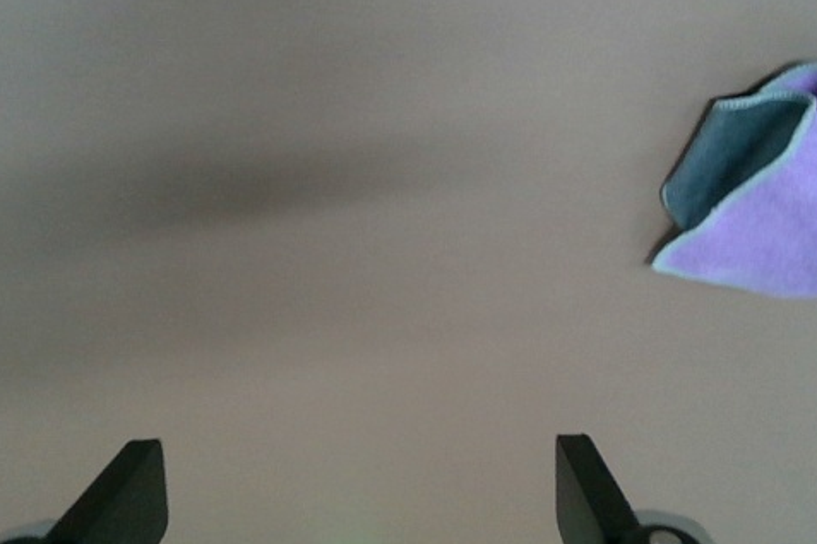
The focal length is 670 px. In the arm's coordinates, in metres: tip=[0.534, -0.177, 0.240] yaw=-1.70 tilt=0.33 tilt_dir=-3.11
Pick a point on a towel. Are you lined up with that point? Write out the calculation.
Towel: pixel (790, 202)
Going straight down, the gripper lands at: (360, 125)
Gap right in the picture ≈ 0.246 m
Gap up in the picture ≈ -0.041 m
Picture right, in the arm's axes = (cos(yaw), sin(yaw)) = (cos(-1.70), sin(-1.70)) = (-0.129, -0.992)
Picture up, in the arm's axes = (-sin(yaw), cos(yaw)) = (0.992, -0.129)
Move = gap right × picture right + gap up × picture up = 0.246 × (-0.129, -0.992) + (-0.041) × (0.992, -0.129) = (-0.072, -0.239) m
Goal = tip + move = (0.534, -0.177) + (-0.072, -0.239) = (0.462, -0.416) m
Length of the move = √((-0.072)² + (-0.239)²) = 0.250 m
Lined up (within 0.02 m)? 0.250 ≥ 0.02, so no
